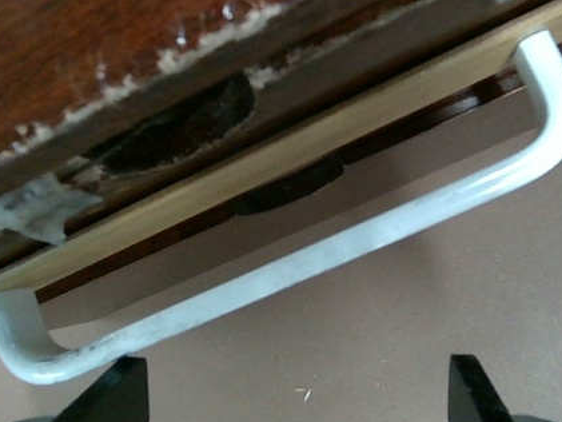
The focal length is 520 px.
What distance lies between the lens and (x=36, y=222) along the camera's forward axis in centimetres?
11.9

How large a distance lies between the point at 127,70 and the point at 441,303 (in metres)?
0.223

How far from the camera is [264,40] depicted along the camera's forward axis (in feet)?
0.266

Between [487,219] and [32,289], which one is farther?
[487,219]

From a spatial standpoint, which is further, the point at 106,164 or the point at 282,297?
the point at 282,297

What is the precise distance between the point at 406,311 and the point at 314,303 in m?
0.050

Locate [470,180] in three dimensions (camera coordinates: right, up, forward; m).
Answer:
(0.042, 0.007, 0.111)

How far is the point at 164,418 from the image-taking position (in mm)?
310

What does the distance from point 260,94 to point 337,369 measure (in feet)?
0.699

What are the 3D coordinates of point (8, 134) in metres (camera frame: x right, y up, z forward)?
(-0.044, 0.013, 0.088)

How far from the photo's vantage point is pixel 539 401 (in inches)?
9.68

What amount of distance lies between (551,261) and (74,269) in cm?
21.6

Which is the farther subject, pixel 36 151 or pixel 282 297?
pixel 282 297

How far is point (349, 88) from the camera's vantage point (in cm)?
11.3

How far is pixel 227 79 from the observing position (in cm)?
8.9

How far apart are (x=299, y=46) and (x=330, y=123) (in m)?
0.037

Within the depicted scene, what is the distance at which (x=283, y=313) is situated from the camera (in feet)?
0.959

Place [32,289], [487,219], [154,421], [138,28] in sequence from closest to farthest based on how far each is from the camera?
1. [138,28]
2. [32,289]
3. [487,219]
4. [154,421]

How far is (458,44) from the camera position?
0.110 metres

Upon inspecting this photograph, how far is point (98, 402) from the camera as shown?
128mm

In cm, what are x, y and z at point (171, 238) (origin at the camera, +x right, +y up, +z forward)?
(-4.1, -1.0, 20.1)

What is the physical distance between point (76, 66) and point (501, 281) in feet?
0.759

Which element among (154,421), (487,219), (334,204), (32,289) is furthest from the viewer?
(154,421)
